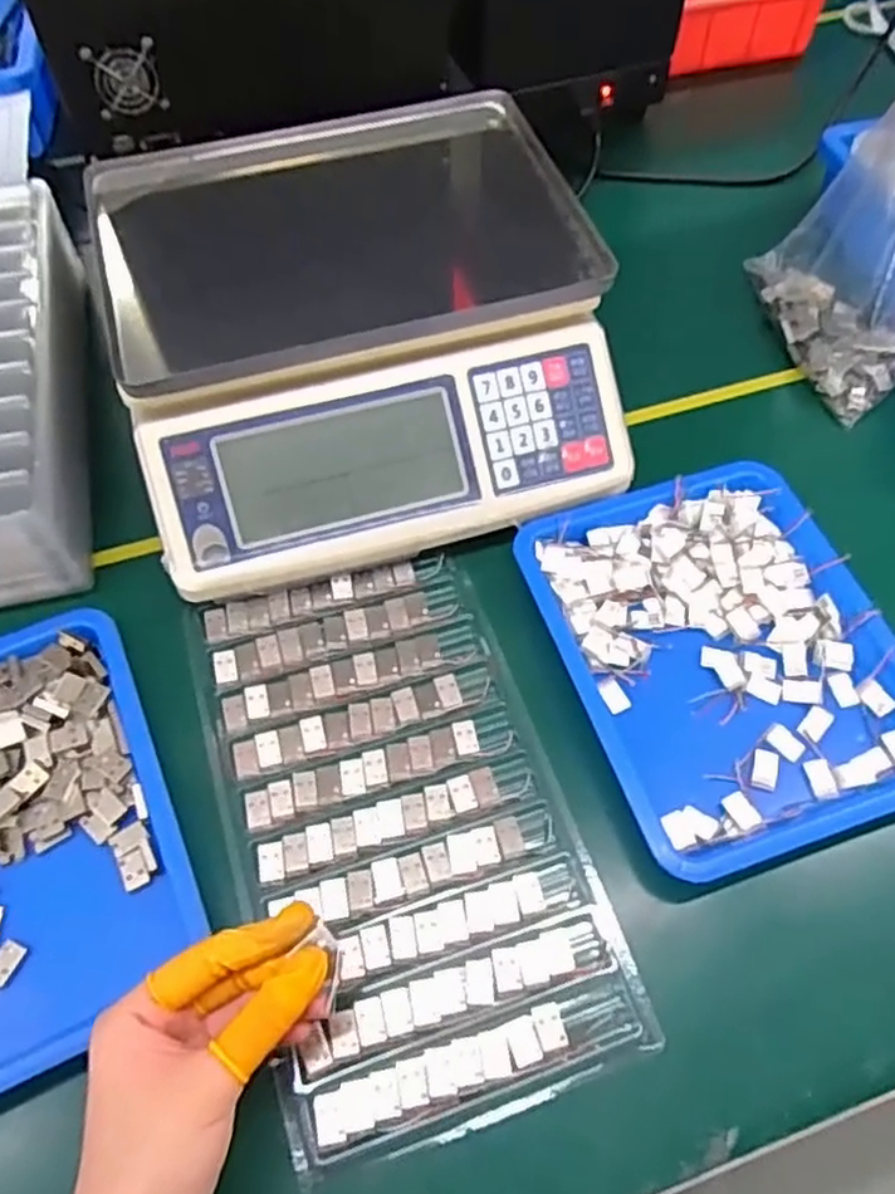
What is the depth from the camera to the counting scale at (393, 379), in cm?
50.9
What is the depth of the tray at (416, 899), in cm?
42.0
